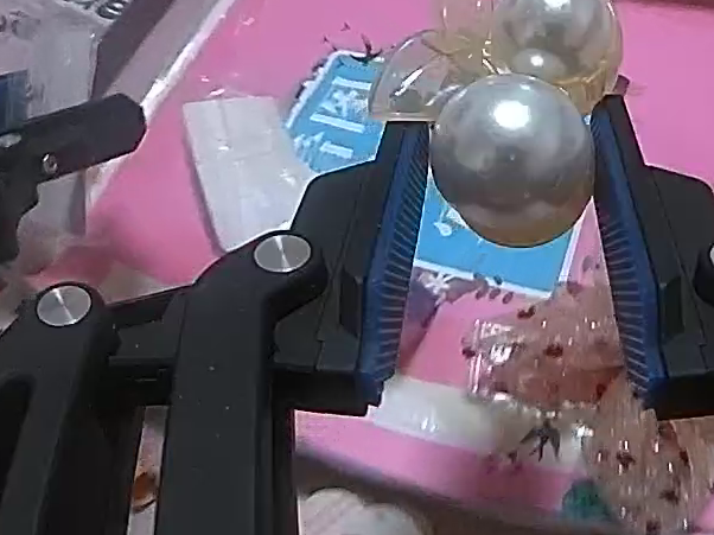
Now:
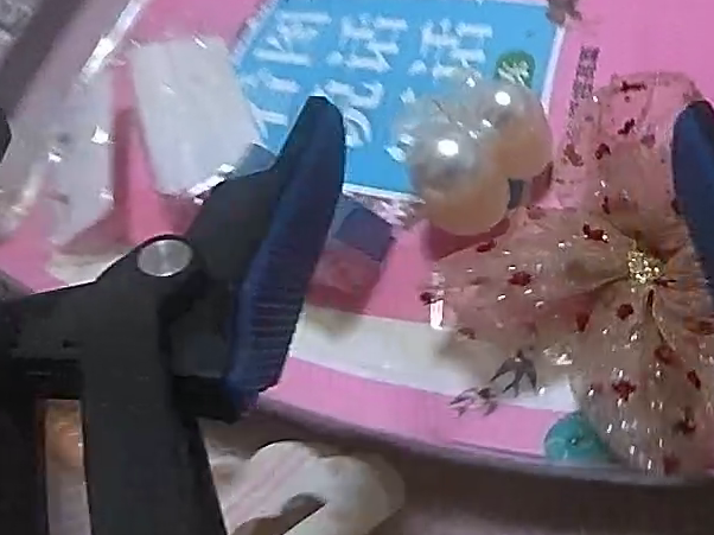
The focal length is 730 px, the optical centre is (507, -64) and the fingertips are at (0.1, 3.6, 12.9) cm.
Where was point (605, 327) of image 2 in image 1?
[619, 402]
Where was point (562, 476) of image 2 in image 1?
[571, 533]
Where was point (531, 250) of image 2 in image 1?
[566, 323]
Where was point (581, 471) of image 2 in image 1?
[586, 530]
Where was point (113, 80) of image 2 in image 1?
[168, 128]
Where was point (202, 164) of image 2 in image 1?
[260, 221]
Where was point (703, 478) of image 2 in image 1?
out of view
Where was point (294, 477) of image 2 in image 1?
[340, 521]
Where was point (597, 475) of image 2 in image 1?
[598, 533]
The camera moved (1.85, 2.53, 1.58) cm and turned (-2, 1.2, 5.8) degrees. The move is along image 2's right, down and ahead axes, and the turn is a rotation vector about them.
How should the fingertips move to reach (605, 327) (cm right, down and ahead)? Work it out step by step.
Same point in image 1: (619, 402)
Lens distortion: too large to triangulate
Estimated depth ≈ 15.4 cm
Right of the camera ≈ 2.3 cm
Down from the camera ≈ 9.3 cm
Offset = (right, down, depth) - fingertips = (2.3, 9.3, 15.4) - (0.1, 3.6, 12.9) = (2.2, 5.7, 2.5) cm
Would closing now pinch that exact spot? no
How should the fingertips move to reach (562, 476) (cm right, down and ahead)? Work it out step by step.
Same point in image 1: (571, 533)
Lens distortion: too large to triangulate
Estimated depth ≈ 12.1 cm
Right of the camera ≈ 1.1 cm
Down from the camera ≈ 11.2 cm
Offset = (right, down, depth) - fingertips = (1.1, 11.2, 12.1) - (0.1, 3.6, 12.9) = (1.0, 7.6, -0.8) cm
Would closing now pinch that exact spot? no
